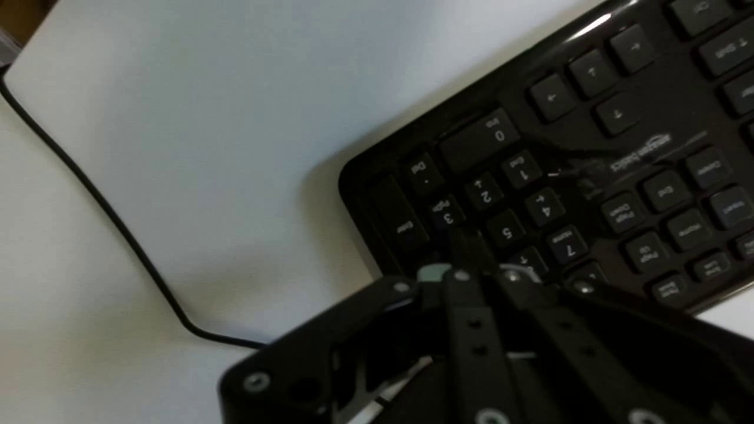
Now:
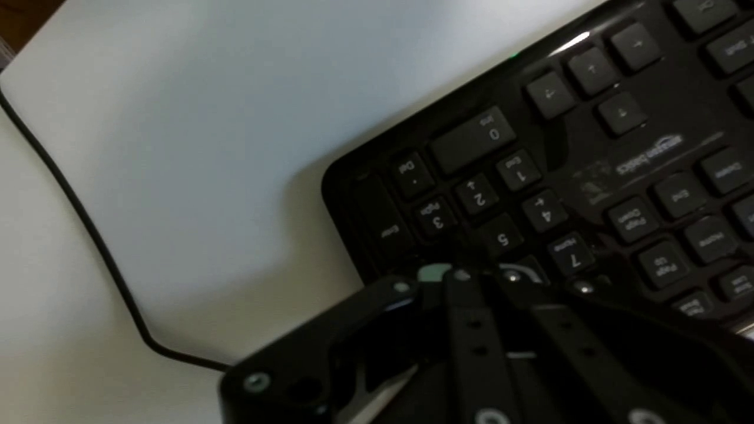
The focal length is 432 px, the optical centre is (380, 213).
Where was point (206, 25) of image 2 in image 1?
[211, 20]
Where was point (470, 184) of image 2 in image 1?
[477, 182]
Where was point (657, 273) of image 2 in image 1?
[641, 260]
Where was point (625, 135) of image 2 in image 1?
[620, 135]
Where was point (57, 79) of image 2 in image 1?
[65, 78]
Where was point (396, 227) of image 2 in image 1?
[410, 223]
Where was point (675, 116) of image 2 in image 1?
[665, 116]
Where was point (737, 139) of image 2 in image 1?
[719, 138]
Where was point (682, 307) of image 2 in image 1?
[660, 289]
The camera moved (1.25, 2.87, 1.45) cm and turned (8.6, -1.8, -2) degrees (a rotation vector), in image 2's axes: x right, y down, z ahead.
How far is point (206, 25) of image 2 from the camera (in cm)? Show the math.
Same point in image 1: (211, 20)
Lens distortion: small
Corrected for the turn = (211, 20) rotated by (-8.6, 1.8, 2) degrees = (240, 90)
Disparity in y = 90 - 25 = 65 px
Pixels from centre = 90 - 213 = -123 px
Depth = (focal length · move down - pixels from centre · move ahead) / disparity = (432 · 2.87 - (-123) · 1.45) / 65 = (1239.84 - (-178.35)) / 65 = 1418.19 / 65 = 21.8 cm
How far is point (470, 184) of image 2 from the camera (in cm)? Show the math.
Same point in image 1: (477, 182)
Lens distortion: small
Corrected for the turn = (477, 182) rotated by (-8.6, 1.8, 2) degrees = (491, 251)
Disparity in y = 251 - 184 = 67 px
Pixels from centre = 251 - 213 = 38 px
Depth = (focal length · move down - pixels from centre · move ahead) / disparity = (432 · 2.87 - 38 · 1.45) / 67 = (1239.84 - 55.1) / 67 = 1184.74 / 67 = 17.7 cm
